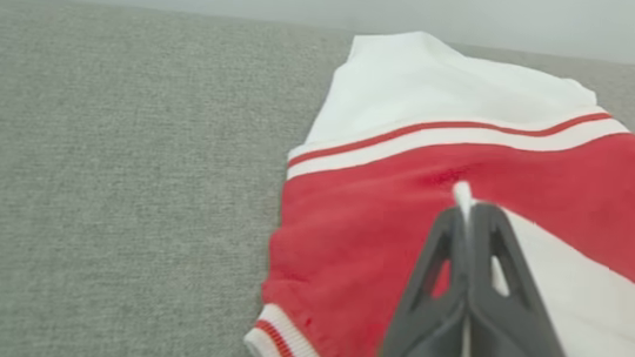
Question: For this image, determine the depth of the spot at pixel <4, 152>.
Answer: 207mm.

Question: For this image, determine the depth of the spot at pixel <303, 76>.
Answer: 272mm.

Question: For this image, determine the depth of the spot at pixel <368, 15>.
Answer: 480mm.

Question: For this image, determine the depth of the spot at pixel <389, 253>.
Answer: 181mm.

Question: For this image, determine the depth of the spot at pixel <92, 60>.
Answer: 261mm.

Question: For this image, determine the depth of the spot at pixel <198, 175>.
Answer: 208mm.

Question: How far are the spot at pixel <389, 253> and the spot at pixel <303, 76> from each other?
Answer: 119mm.

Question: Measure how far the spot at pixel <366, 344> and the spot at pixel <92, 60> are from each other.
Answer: 174mm.

